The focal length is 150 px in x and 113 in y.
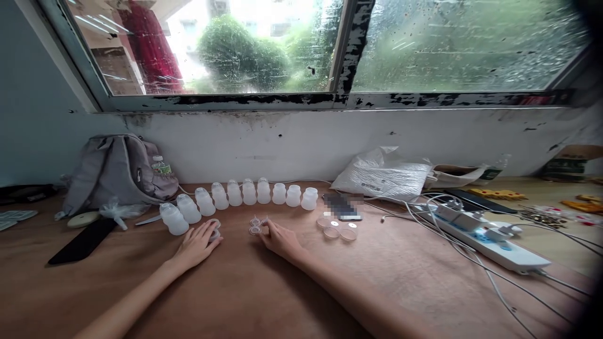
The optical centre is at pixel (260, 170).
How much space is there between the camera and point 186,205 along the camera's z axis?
45.7 centimetres

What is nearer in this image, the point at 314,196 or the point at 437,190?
the point at 314,196

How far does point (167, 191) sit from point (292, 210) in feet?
1.67

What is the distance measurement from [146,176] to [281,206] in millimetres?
532

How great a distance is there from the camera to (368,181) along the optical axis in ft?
1.92

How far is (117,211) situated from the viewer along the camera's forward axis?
508 millimetres

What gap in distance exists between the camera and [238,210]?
0.55 meters

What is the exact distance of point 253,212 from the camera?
1.759 ft

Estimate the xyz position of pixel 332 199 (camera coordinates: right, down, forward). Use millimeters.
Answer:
(284, 152, 587)

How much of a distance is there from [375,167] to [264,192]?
537mm

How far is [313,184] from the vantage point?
70.8cm

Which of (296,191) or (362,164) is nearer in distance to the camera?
(296,191)

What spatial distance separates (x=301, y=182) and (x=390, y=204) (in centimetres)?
34.9

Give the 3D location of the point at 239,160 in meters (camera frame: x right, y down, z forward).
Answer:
(-0.095, -0.057, 0.680)

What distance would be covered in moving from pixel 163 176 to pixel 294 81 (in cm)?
655.3

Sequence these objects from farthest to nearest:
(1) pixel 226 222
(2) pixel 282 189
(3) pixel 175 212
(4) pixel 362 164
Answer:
(4) pixel 362 164 > (2) pixel 282 189 > (1) pixel 226 222 > (3) pixel 175 212

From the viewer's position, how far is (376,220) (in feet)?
1.58

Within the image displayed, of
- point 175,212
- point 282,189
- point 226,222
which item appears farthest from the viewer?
point 282,189

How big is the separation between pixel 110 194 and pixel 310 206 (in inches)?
28.96

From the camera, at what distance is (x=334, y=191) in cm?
64.8

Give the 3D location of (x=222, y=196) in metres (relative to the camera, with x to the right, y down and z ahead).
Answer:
(-0.132, 0.121, 0.523)

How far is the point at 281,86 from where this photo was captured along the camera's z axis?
5711 mm

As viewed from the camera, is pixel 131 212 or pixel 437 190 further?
pixel 437 190
